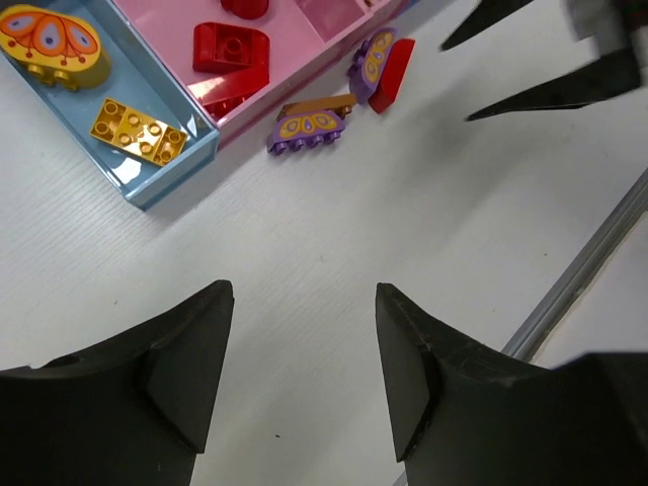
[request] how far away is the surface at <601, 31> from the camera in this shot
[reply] Approx. 20.7 centimeters
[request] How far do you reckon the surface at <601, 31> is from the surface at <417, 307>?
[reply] Approx. 20.1 centimeters
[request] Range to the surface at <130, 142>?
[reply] Approx. 29.4 centimeters
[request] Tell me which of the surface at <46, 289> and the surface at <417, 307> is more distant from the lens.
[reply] The surface at <46, 289>
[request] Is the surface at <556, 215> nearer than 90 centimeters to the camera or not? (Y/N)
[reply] Y
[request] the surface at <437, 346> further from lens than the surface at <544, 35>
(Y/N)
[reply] N
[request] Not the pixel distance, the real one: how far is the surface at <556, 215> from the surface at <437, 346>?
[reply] Approx. 42.7 centimeters
